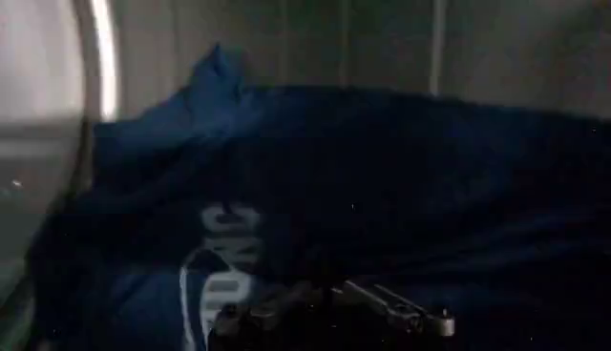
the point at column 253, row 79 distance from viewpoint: 0.247 m.
